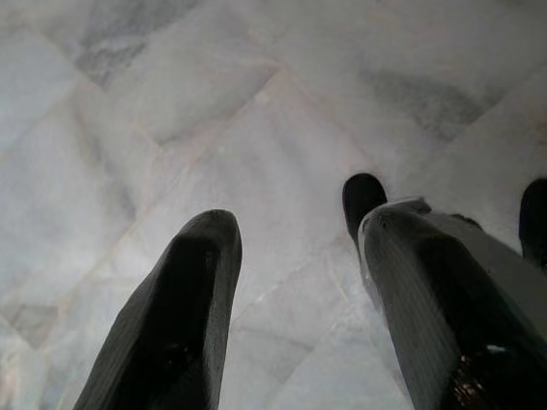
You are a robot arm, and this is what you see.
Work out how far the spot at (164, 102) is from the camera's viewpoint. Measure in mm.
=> 684
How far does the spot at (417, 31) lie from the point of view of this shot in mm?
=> 627
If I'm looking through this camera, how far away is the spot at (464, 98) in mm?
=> 623
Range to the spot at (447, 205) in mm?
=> 637
